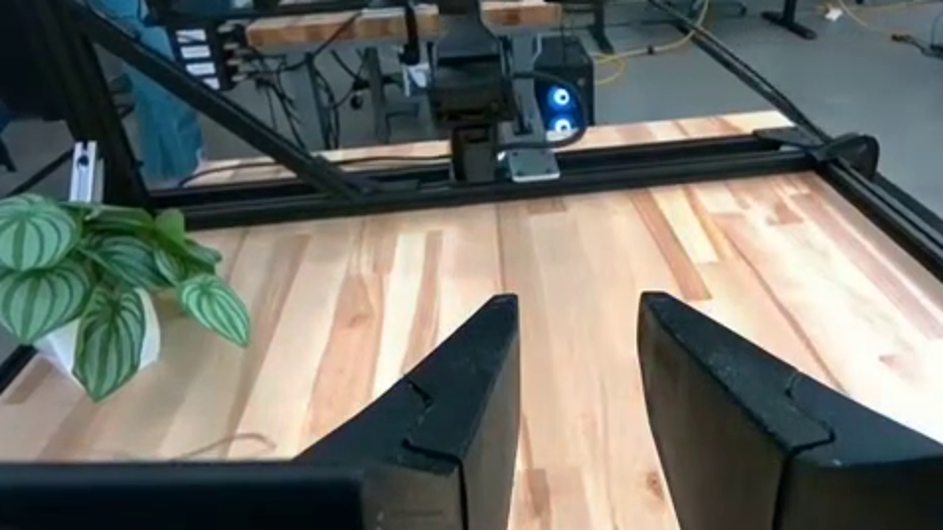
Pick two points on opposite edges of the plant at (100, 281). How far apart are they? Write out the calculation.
Actual size ≈ 12.1 cm
Edges: (40, 339), (175, 211)
Size in pixels = √((175 - 40)² + (339 - 211)²) = 186 px
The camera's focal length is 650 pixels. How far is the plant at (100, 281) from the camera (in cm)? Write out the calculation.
Depth = focal length · actual size / size in pixels = 650 · 12.1 / 186 = 42.3 cm
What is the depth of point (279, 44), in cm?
159.3
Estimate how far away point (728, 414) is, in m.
0.070
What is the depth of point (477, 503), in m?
0.067
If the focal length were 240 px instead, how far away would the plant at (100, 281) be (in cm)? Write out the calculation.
Depth = focal length · actual size / size in pixels = 240 · 12.1 / 186 = 15.6 cm
